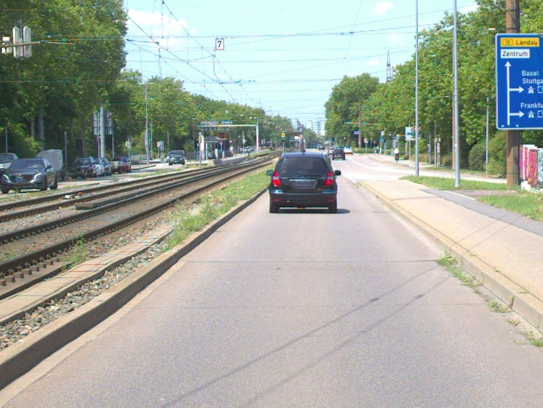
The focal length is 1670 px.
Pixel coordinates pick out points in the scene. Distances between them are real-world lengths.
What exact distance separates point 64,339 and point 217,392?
2607mm

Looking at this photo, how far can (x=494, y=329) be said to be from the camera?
48.5 feet

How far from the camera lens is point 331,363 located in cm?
1253

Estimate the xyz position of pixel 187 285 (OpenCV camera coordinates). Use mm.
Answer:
(-984, 946, 19630)

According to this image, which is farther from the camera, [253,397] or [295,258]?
[295,258]

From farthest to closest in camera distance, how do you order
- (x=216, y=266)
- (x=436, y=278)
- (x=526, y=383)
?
(x=216, y=266) > (x=436, y=278) > (x=526, y=383)

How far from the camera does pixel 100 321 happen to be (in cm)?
1510

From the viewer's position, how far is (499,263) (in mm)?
20989

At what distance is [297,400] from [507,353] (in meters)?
2.95

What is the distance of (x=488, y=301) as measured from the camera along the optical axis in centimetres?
1777

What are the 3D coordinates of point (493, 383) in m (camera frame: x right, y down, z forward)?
(1.54, 1.23, 11.55)

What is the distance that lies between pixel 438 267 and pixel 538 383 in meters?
11.3

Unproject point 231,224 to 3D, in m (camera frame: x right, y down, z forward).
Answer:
(-0.82, 0.41, 34.43)

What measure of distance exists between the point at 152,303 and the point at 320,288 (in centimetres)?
261

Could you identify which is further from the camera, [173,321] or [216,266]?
[216,266]

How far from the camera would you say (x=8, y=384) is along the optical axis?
10913mm

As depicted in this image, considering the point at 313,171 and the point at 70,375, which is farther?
the point at 313,171

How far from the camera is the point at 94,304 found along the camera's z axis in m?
16.0

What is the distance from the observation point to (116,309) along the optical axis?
16225 mm

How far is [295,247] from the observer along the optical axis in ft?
88.0

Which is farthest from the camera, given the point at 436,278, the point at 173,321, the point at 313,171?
the point at 313,171

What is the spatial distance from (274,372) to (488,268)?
9.63 m

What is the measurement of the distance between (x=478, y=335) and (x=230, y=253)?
37.0 ft
